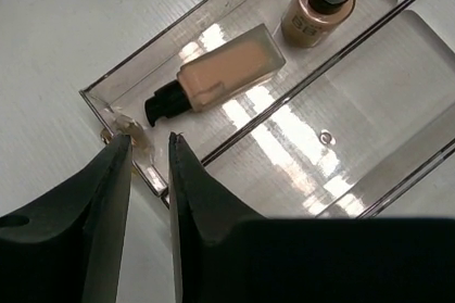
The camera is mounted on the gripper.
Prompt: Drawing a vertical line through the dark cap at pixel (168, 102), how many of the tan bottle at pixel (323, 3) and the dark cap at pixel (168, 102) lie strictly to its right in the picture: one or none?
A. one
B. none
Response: A

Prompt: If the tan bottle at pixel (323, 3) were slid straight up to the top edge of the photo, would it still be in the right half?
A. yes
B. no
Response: A

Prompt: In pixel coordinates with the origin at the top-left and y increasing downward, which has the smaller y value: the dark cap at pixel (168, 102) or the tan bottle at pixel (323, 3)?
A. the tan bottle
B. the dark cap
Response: A

